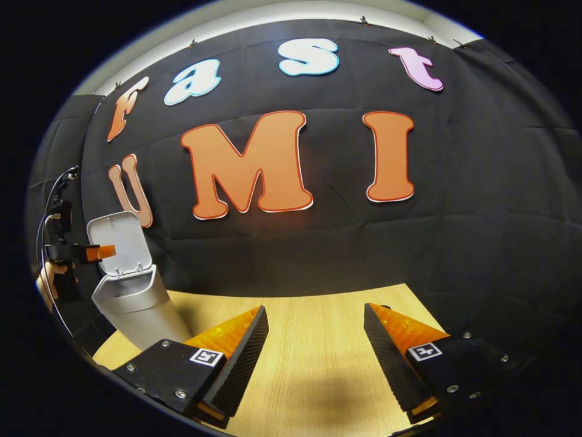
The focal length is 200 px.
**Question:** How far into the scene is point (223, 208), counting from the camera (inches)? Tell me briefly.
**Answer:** 20.8 in, roughly.

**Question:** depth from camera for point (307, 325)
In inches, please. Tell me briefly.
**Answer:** Roughly 19.3 in.

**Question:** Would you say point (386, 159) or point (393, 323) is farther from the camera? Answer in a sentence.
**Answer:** It's point (386, 159).

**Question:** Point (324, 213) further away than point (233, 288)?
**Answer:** no

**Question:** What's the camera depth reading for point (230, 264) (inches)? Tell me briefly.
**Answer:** Looks like 23.3 in.

